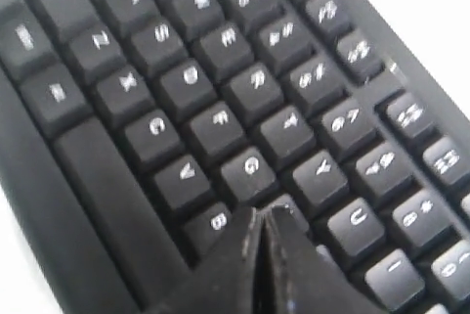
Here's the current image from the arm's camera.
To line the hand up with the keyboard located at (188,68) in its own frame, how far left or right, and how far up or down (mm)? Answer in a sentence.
Go 24 millimeters left and 36 millimeters up.
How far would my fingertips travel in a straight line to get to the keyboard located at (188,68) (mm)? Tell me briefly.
Roughly 77 millimeters.
